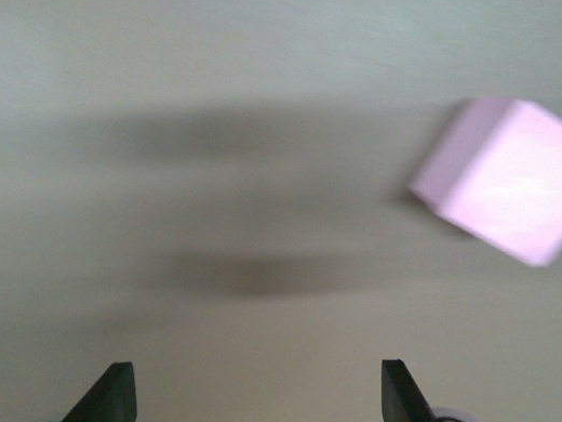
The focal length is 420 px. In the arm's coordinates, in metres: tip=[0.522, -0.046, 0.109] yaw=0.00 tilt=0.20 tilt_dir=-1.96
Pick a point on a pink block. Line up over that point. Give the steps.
Pink block: pixel (519, 180)
Spot straight below the gripper: (281, 254)
Error right in the picture ≈ 0.116 m
Error up in the picture ≈ 0.062 m
Picture right, in the arm's axes = (cos(yaw), sin(yaw)) = (cos(0.00), sin(0.00)) = (1.000, 0.000)
Picture up, in the arm's axes = (-sin(yaw), cos(yaw)) = (0.000, 1.000)
Move = error right × picture right + error up × picture up = 0.116 × (1.000, 0.000) + 0.062 × (0.000, 1.000) = (0.116, 0.062) m
Target = tip + move = (0.522, -0.046) + (0.116, 0.062) = (0.638, 0.016) m
Length of the move = √(0.116² + 0.062²) = 0.132 m
Lined up to begin with (within 0.02 m)? 0.132 ≥ 0.02, so no
